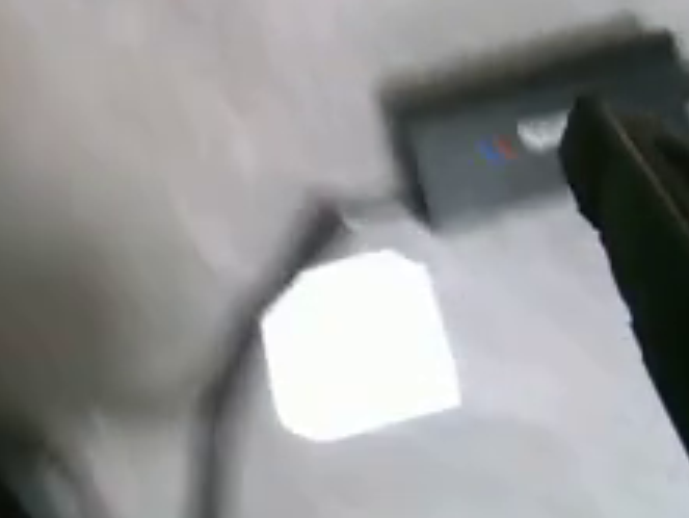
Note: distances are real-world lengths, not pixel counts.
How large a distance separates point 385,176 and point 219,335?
17.0 centimetres

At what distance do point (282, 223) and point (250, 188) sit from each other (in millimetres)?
34

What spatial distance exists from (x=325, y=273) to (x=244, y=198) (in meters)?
0.082

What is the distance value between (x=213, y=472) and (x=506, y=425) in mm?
220

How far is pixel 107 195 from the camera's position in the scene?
2.445ft

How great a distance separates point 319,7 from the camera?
741 millimetres

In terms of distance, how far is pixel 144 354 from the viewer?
77.5cm

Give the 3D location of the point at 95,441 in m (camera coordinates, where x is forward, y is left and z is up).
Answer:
(0.778, 0.189, -0.140)

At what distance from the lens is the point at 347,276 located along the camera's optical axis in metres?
0.780

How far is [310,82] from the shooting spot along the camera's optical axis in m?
0.747

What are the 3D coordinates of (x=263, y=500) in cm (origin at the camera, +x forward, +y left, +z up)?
(80.7, 6.4, -18.3)

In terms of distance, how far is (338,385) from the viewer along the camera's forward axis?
79.5 centimetres

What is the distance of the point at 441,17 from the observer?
2.477ft

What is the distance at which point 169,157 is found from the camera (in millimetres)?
744
